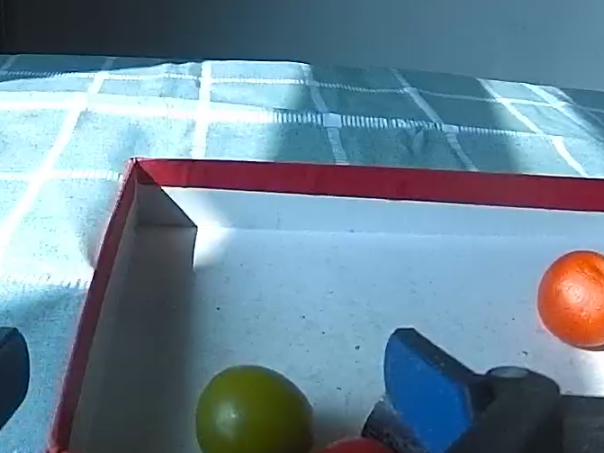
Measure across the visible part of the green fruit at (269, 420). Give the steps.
Actual size ≈ 3.4 cm
Endpoints: (194, 420), (312, 420)
Size in the image = 312 - 194 = 118 px
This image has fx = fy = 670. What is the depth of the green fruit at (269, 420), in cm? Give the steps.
Distance = focal length × actual size / size in the image = 670 × 3.4 / 118 = 19.3 cm
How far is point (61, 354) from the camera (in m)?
0.241
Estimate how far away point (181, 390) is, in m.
0.226
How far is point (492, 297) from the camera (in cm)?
28.3
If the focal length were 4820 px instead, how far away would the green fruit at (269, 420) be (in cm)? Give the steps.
Distance = focal length × actual size / size in the image = 4820 × 3.4 / 118 = 138.9 cm
